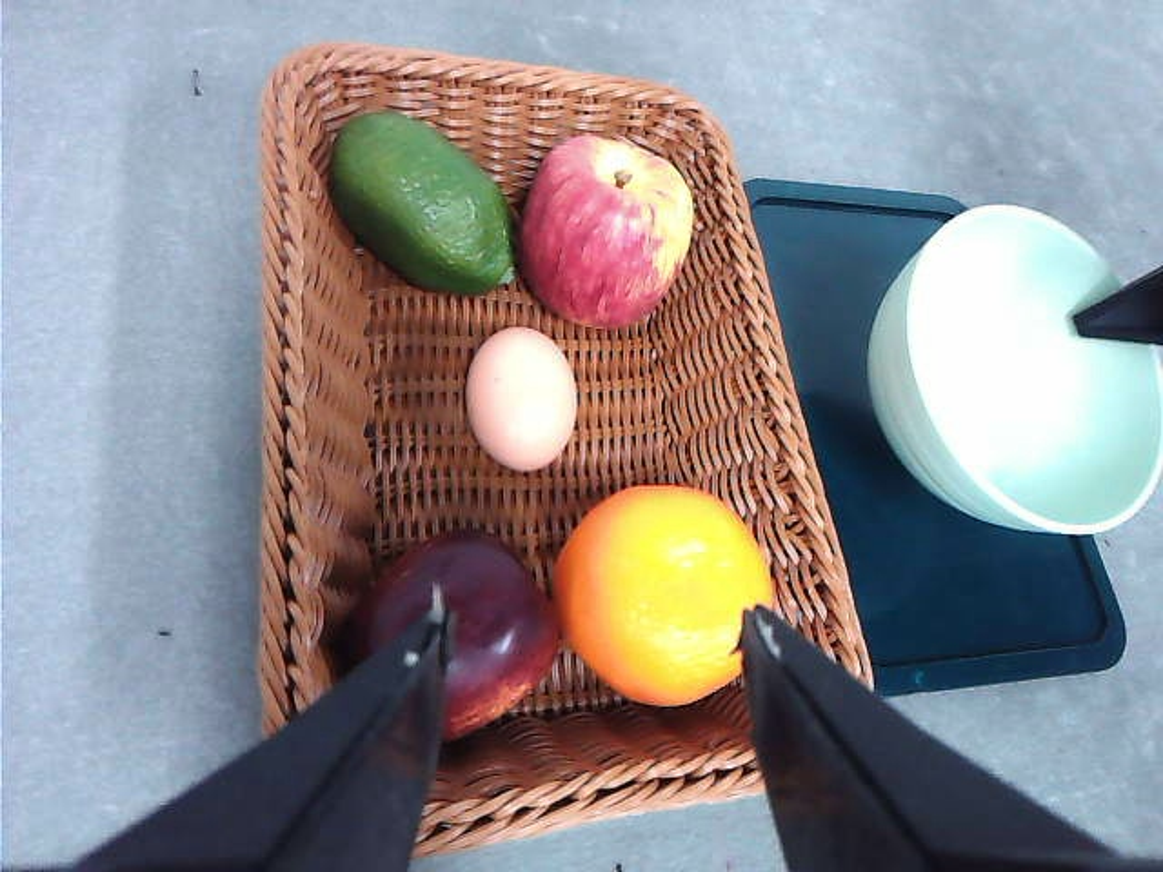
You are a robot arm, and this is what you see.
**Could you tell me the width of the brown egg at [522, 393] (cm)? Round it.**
4 cm.

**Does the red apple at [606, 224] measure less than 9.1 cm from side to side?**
Yes.

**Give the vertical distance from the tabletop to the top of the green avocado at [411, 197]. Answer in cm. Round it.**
7 cm.

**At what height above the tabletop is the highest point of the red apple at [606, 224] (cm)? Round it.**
8 cm.

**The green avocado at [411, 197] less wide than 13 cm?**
Yes.

